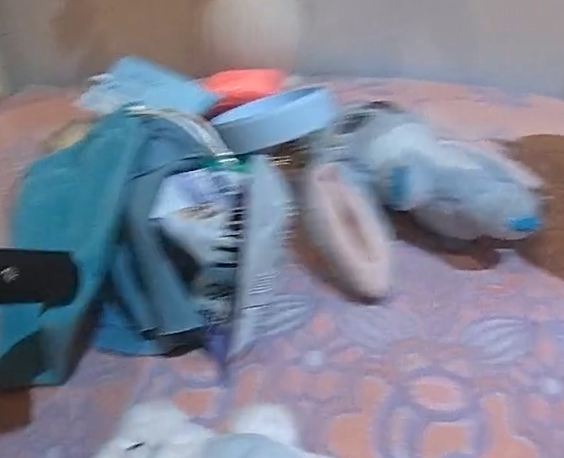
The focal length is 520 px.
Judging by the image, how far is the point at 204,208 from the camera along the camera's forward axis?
7.96 inches

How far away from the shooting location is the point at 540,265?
0.24m

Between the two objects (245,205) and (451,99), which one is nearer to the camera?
(245,205)

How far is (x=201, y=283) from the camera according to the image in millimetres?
197

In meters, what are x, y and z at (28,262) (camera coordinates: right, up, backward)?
(-0.085, -0.007, -0.161)

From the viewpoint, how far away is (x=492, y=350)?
0.20 m

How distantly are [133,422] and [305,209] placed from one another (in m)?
0.13

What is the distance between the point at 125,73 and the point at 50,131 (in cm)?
14.4

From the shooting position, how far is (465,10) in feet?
1.39

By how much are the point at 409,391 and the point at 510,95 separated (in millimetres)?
314

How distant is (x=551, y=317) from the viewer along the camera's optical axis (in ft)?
0.69

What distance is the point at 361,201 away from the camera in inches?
9.30

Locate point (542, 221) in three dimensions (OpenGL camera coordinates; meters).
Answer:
(0.143, 0.010, -0.265)

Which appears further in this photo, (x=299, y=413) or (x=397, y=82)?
(x=397, y=82)

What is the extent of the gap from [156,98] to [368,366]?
0.691 ft

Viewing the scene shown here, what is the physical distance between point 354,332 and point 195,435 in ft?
0.29

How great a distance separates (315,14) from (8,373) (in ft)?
1.29

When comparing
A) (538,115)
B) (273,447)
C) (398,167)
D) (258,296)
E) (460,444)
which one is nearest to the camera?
(273,447)

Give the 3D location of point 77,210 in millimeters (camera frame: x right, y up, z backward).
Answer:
(-90, 11, -219)

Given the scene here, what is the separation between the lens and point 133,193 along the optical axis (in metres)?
0.21

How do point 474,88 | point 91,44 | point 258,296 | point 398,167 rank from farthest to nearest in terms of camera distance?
point 91,44, point 474,88, point 398,167, point 258,296

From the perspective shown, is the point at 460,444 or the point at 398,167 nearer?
the point at 460,444

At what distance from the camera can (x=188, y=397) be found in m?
0.20
